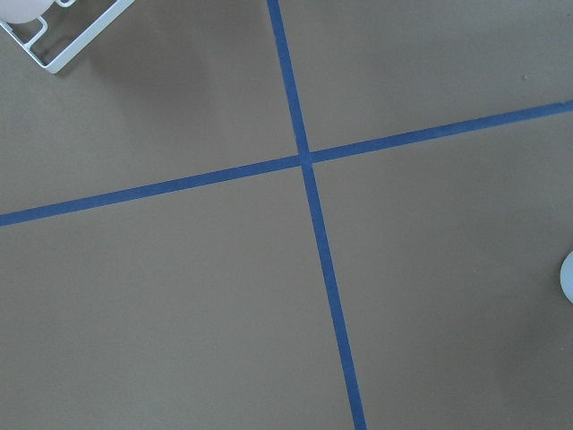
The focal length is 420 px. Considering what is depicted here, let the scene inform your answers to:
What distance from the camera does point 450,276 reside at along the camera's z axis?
36.5cm

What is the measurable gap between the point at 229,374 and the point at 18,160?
266 millimetres

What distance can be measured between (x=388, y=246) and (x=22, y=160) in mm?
333

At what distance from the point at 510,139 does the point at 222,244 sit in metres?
0.271

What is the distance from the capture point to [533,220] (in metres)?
0.366

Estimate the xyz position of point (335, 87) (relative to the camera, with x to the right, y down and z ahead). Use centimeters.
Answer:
(4.3, -11.6, 37.0)

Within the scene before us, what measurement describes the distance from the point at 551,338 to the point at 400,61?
0.277 m

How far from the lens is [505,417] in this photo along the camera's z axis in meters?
0.360

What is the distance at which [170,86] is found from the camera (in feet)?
1.219

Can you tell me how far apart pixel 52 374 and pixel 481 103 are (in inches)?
17.60

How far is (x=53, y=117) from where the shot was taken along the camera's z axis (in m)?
0.371

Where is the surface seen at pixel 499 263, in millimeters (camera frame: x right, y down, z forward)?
(186, 41, 365)

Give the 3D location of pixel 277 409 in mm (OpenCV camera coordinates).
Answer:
(-9, 167, 361)

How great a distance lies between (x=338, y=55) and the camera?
0.371 metres

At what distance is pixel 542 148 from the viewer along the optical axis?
0.368 metres

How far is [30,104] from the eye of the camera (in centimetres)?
37.1

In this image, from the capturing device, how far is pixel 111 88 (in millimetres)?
372

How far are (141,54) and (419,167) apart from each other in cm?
26.7
